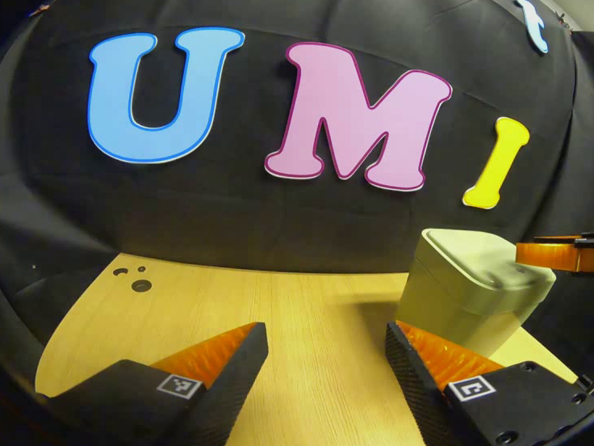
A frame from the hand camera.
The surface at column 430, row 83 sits 16.5 in from the camera.
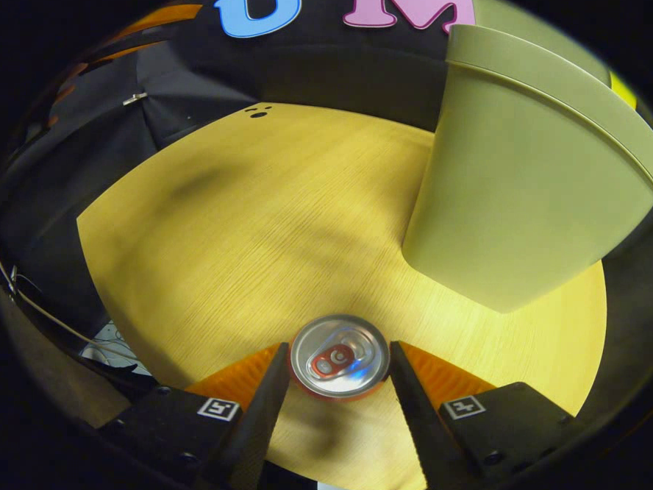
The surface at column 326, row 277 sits 9.8 in from the camera.
